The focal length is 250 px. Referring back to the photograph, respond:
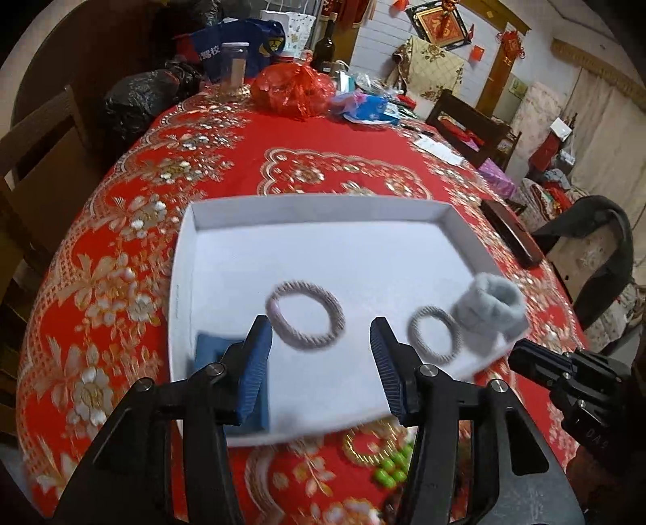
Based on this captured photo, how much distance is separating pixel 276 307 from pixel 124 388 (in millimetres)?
147

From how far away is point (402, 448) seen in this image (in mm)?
141

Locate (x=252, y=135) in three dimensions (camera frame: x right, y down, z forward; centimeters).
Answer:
(-12.5, -24.2, 40.9)

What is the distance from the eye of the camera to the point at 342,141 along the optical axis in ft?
1.481

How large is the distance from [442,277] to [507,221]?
26.6cm

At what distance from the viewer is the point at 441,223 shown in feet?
1.089

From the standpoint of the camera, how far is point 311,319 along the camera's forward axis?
0.657 ft

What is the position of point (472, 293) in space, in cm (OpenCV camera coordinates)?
(15.1, 2.9, 21.1)

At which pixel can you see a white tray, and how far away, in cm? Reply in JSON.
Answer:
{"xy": [186, 259], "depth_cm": 19.6}

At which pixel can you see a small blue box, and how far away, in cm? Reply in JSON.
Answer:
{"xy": [210, 351], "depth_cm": 14.3}

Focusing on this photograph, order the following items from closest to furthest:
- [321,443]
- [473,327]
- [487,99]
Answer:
[321,443] < [473,327] < [487,99]

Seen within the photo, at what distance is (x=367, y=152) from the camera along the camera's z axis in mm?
446

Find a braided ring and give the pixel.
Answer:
[306,323]

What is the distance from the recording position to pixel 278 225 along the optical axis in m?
0.263

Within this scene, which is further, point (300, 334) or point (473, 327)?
point (473, 327)

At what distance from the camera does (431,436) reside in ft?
0.160

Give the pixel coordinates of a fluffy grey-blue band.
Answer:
[491, 309]

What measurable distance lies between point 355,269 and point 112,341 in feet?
0.782

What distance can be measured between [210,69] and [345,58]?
2.119m

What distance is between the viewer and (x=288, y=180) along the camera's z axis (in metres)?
0.325

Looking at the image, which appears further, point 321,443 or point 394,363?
point 321,443
